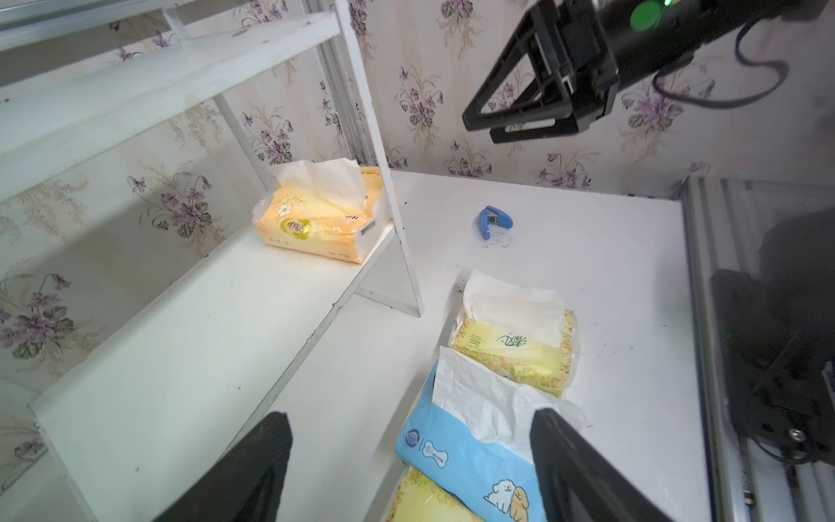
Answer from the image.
If someone behind the camera can't find the blue tissue pack located at (x=491, y=479), should I say check to the right or left of the yellow tissue pack located at (x=297, y=222)? right
If the robot finishes with the yellow tissue pack located at (x=297, y=222) and moves on to the blue tissue pack located at (x=491, y=479), is its sideways motion in the image to the left or right? right
